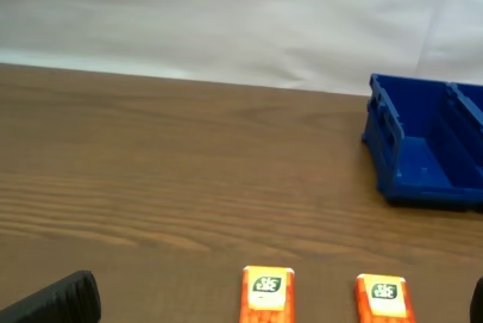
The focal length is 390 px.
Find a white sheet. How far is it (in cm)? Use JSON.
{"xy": [289, 13], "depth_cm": 53.4}
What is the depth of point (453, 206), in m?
0.38
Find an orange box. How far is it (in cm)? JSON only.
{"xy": [268, 315], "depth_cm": 26.2}
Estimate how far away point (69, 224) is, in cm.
32.9
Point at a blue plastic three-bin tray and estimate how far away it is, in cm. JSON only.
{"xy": [464, 124], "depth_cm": 40.8}
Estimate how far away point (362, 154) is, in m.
0.47
